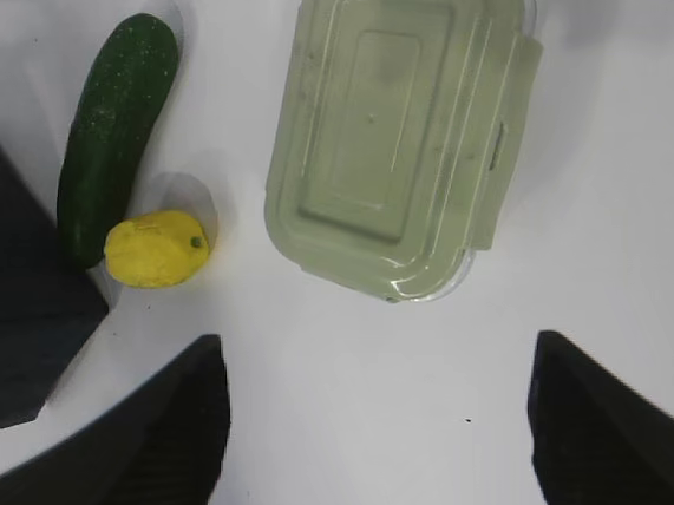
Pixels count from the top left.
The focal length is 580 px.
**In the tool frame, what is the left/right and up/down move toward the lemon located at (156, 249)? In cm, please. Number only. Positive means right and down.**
(-11.9, 6.1)

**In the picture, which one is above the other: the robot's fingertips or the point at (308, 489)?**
The robot's fingertips

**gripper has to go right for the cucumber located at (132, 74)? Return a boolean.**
False

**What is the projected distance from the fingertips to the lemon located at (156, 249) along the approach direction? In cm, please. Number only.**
20.2

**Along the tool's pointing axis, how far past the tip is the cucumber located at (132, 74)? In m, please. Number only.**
0.259

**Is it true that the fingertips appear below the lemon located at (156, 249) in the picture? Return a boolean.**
True

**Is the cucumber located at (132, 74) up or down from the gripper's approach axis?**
up

